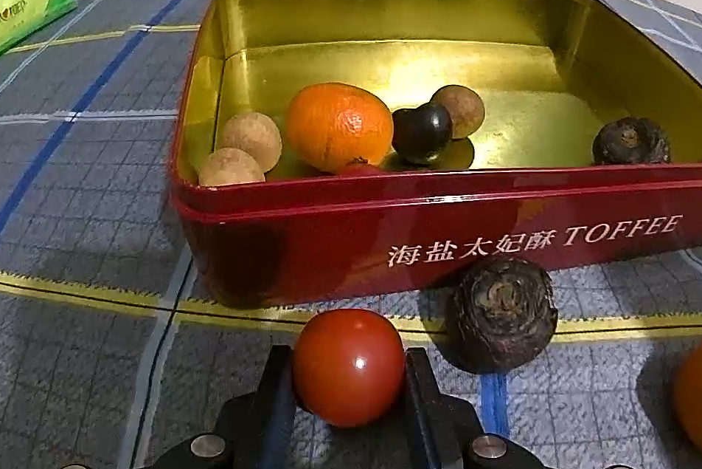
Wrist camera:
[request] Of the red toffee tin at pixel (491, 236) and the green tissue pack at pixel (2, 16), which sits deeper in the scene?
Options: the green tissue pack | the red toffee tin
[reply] the green tissue pack
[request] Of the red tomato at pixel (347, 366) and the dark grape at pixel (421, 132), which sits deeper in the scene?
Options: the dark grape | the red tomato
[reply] the dark grape
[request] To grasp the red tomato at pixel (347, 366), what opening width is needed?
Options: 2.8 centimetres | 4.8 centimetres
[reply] 2.8 centimetres
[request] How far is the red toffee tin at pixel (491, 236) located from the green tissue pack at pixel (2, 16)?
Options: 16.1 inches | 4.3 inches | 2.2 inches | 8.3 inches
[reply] 16.1 inches
